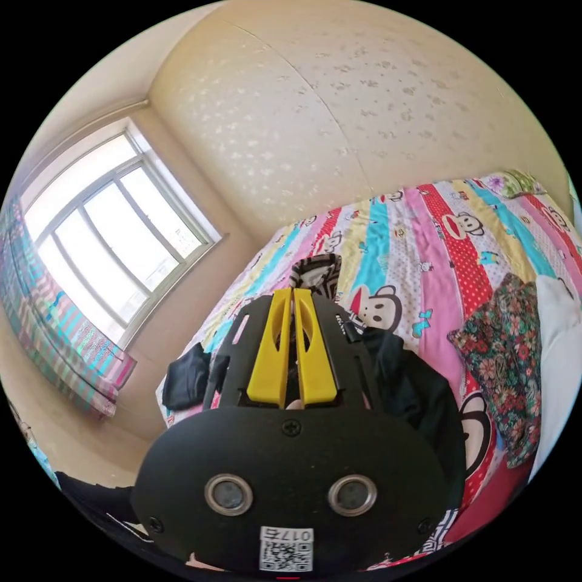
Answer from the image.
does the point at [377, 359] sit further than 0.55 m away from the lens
no
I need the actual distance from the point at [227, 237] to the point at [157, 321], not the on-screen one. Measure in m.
1.13 m
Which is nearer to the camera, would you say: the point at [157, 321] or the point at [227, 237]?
the point at [157, 321]
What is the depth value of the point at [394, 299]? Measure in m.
0.45 m
